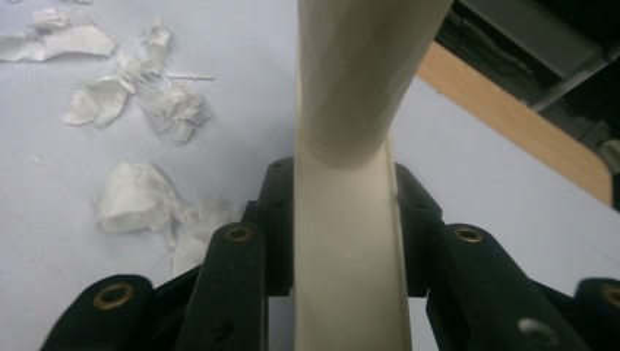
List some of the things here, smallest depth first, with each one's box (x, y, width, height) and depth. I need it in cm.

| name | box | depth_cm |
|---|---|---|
| crumpled white tissue | [97, 162, 84, 72] | 13.6 |
| crumpled white tissue | [173, 196, 70, 80] | 15.7 |
| crumpled white tissue | [63, 73, 73, 54] | 17.0 |
| crumpled white tissue | [0, 9, 117, 52] | 18.0 |
| crumpled white tissue | [140, 83, 72, 60] | 18.2 |
| crumpled white tissue | [116, 53, 35, 30] | 18.5 |
| crumpled white tissue | [143, 16, 30, 59] | 20.0 |

